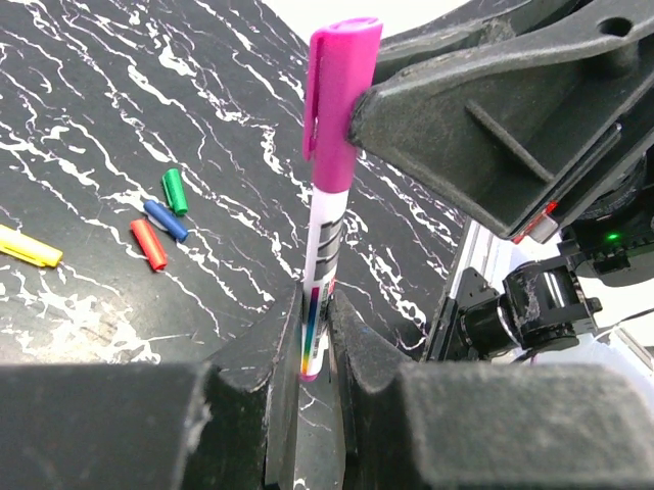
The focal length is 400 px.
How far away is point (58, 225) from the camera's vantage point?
29.2 cm

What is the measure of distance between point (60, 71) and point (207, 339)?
27.0cm

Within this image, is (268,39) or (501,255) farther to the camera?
(501,255)

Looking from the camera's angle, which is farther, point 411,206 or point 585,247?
point 411,206

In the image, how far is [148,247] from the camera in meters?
0.313

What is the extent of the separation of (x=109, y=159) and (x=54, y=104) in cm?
6.4

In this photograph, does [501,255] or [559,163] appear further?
[501,255]

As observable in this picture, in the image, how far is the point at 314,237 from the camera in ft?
0.410

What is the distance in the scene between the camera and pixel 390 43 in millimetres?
102

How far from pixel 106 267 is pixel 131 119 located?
0.152 meters

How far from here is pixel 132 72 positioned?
15.48 inches

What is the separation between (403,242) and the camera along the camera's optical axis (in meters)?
0.509

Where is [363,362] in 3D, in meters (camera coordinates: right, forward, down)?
(0.009, 0.080, 0.023)

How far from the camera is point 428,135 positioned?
0.342ft

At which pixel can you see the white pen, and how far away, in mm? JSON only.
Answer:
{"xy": [325, 230], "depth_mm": 122}

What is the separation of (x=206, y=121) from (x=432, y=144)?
1.182 ft

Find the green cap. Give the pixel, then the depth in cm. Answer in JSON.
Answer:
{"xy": [175, 190], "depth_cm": 34.8}

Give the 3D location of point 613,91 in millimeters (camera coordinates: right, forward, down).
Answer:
(90, 121, -48)

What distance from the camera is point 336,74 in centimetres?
8.5
